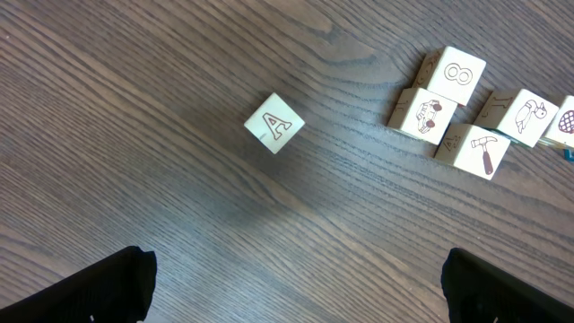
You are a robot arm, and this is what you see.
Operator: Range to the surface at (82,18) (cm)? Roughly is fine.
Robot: Depth: 21 cm.
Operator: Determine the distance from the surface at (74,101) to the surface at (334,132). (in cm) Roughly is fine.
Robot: approx 20 cm
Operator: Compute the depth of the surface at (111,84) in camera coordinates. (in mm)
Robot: It's about 217 mm away.
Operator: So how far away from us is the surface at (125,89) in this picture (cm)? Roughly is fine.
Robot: About 22 cm from the camera.
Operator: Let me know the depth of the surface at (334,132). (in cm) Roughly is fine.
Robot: It's roughly 22 cm from the lens.
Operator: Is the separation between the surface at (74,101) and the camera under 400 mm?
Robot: yep
